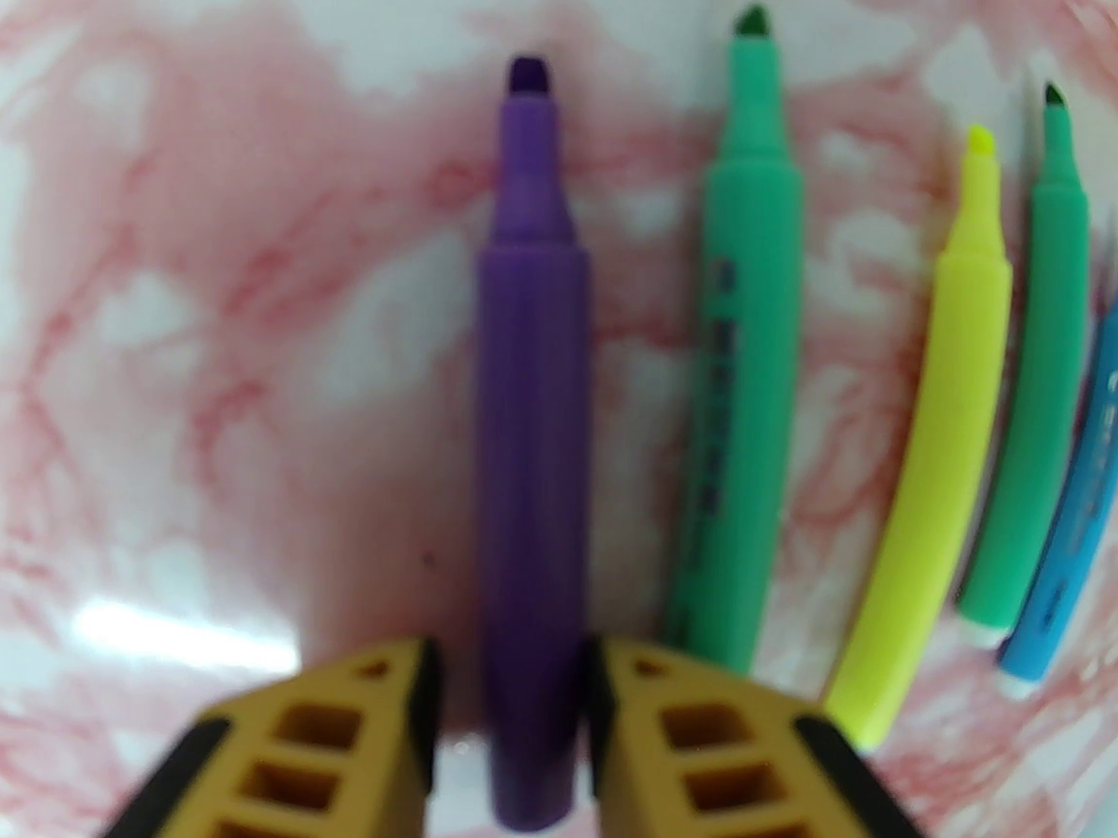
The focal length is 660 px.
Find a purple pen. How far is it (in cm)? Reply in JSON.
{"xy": [532, 262], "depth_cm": 7.6}
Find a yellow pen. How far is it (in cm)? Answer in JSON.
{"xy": [964, 355], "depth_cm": 8.8}
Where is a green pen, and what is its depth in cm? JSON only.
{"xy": [752, 204], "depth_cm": 8.1}
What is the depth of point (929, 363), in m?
0.09
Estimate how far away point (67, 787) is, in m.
0.09
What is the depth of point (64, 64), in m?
0.08
